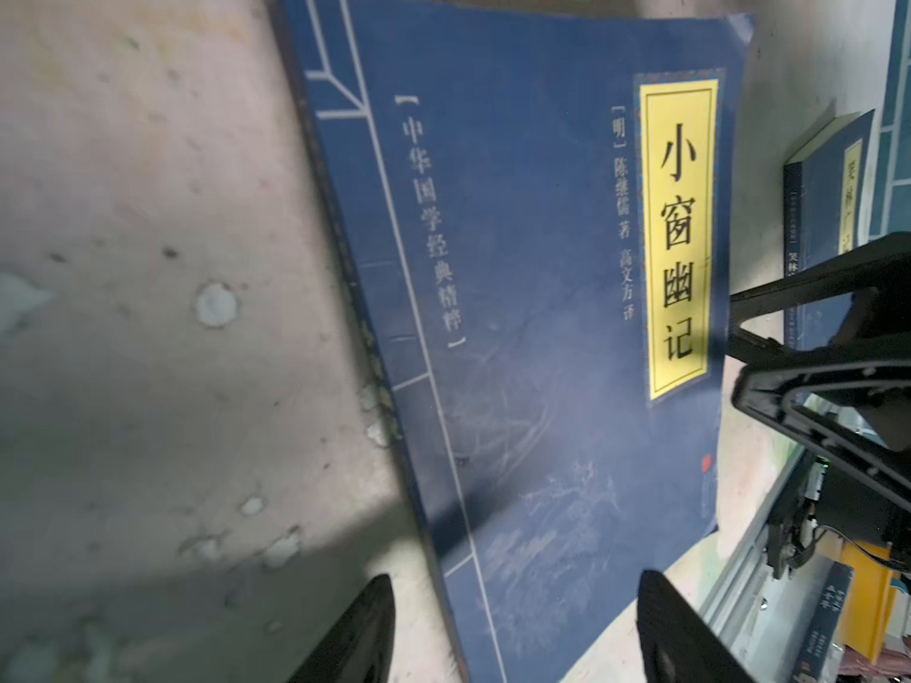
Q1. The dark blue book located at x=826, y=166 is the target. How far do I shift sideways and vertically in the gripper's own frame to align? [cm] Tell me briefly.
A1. Shift 21.6 cm right and 7.4 cm up.

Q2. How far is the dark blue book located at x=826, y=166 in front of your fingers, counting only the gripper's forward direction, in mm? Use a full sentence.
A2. Counting only the direction the gripper points, the dark blue book located at x=826, y=166 is ahead of the jaw tips by 235 mm.

